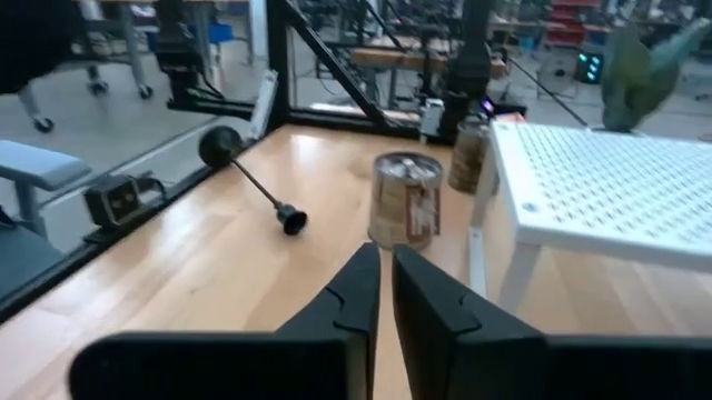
Okay, the surface at (x=576, y=329) versus the surface at (x=225, y=113): which one's closer to the camera? Should be the surface at (x=576, y=329).
Of the surface at (x=660, y=286) and the surface at (x=549, y=28), which lies nearer to the camera? Pretty sure it's the surface at (x=660, y=286).
How much extra depth does the surface at (x=482, y=87) have over the surface at (x=377, y=206)? That's about 265 mm.
i need the depth for the surface at (x=463, y=310) The camera is 66 mm from the surface at (x=463, y=310).
